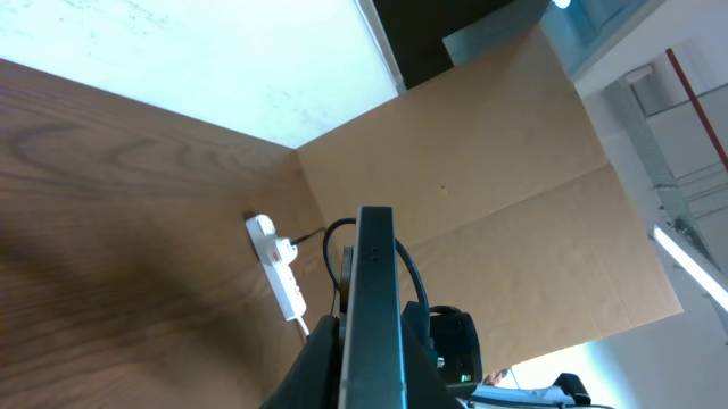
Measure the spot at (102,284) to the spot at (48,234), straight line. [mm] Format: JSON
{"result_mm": 71}

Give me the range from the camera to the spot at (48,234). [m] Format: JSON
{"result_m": 0.360}

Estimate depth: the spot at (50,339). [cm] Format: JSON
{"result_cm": 32.4}

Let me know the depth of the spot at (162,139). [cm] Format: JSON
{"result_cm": 58.4}

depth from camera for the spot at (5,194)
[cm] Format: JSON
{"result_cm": 34.0}

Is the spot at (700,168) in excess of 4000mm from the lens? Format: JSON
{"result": false}

